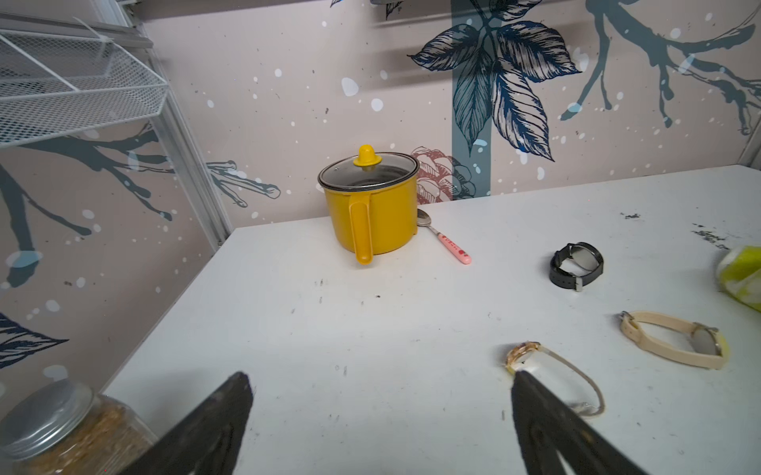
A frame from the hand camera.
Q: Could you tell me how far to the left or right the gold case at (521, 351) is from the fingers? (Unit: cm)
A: right: 14.6 cm
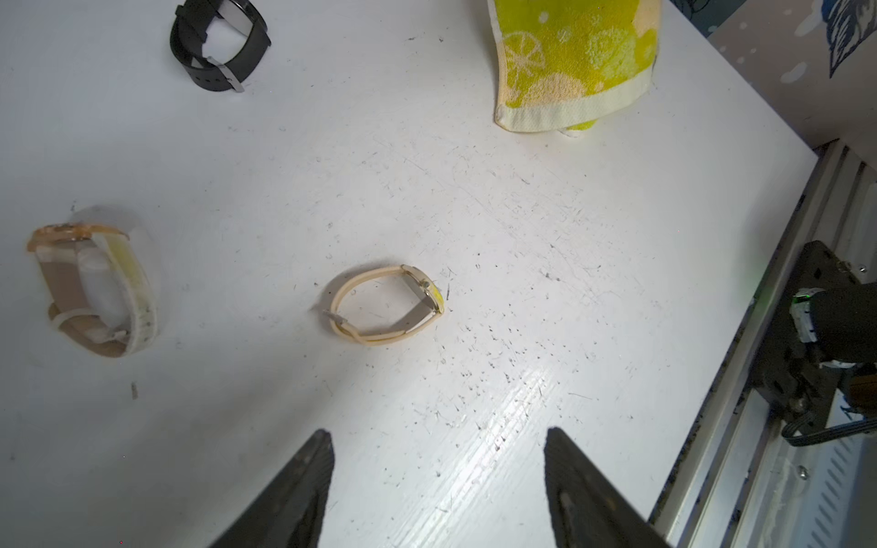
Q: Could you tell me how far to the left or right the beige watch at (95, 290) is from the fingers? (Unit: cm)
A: left: 18.9 cm
